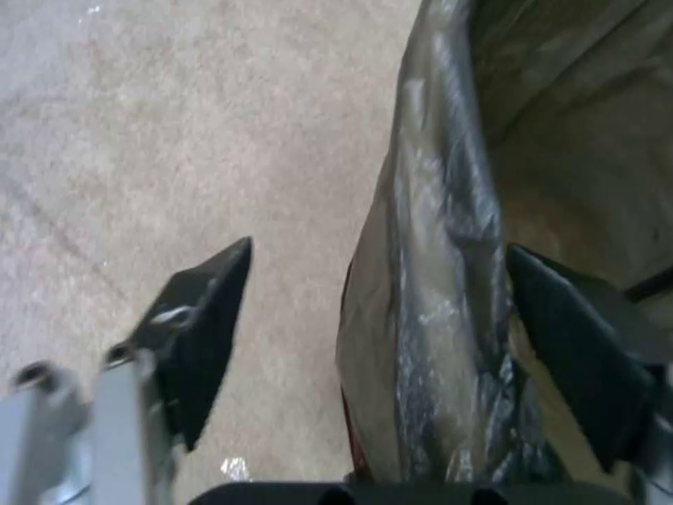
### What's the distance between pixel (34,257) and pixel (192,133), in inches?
About 5.8 in.

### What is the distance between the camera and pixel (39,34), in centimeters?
About 32.6 cm.

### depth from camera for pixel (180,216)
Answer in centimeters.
About 30.1 cm.

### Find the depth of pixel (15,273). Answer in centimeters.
About 26.4 cm.

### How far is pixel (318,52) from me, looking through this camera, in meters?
About 0.385 m.

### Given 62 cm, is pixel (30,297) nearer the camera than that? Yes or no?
Yes.

